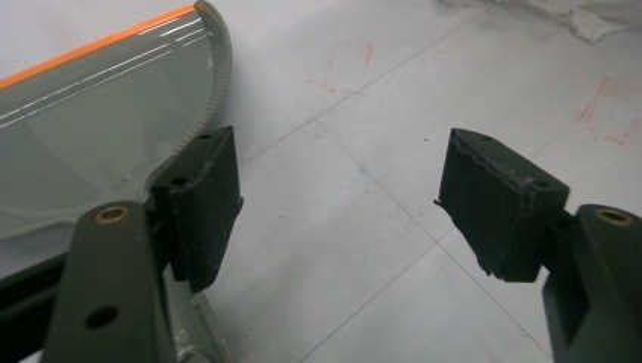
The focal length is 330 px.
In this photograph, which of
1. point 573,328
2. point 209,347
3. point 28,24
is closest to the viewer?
point 573,328

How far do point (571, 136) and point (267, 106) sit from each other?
16.8 cm

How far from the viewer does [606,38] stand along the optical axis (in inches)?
8.11

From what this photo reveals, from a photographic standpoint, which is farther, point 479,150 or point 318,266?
point 318,266

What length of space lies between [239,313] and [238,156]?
0.080m

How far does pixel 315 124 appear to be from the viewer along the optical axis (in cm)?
18.6

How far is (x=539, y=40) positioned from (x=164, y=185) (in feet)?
0.787

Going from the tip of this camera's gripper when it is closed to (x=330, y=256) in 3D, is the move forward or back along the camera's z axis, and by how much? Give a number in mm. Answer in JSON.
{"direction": "forward", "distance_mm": 43}

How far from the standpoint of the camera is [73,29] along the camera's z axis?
0.231 m

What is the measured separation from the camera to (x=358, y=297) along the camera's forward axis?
0.465 ft

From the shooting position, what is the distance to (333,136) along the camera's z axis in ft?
0.596

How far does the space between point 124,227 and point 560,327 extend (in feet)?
0.307

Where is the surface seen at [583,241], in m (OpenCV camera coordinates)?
(0.053, 0.012, 0.066)

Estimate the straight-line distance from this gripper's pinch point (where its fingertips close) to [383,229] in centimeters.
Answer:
6.1

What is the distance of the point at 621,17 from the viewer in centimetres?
21.0

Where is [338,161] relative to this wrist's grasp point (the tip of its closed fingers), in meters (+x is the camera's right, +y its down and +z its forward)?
(0.004, -0.006, 0.067)

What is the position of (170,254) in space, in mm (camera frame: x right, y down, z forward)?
(-37, 18, 79)

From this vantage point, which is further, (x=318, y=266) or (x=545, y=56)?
(x=545, y=56)

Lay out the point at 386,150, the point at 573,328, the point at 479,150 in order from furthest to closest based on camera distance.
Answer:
the point at 386,150, the point at 479,150, the point at 573,328

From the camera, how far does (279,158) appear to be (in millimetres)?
176

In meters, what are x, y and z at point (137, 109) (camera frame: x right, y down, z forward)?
(-0.110, -0.043, 0.195)

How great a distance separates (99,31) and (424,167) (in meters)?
0.240

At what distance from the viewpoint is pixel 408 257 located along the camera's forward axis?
149mm

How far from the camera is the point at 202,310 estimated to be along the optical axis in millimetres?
139

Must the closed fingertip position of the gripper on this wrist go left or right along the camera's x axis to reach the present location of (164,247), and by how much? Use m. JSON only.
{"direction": "left", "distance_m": 0.042}

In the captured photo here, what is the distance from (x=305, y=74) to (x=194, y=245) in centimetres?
15.1

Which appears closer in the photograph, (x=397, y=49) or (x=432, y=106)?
(x=432, y=106)
